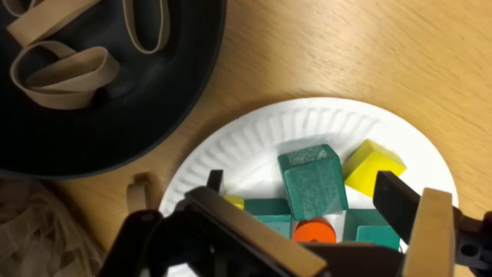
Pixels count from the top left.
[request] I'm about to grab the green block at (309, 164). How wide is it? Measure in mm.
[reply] Approx. 38 millimetres
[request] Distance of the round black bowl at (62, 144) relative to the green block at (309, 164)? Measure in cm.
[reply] Approx. 14.9 centimetres
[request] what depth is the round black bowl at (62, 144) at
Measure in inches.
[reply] Approx. 6.4 inches
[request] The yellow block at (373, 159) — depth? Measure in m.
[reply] Approx. 0.186 metres
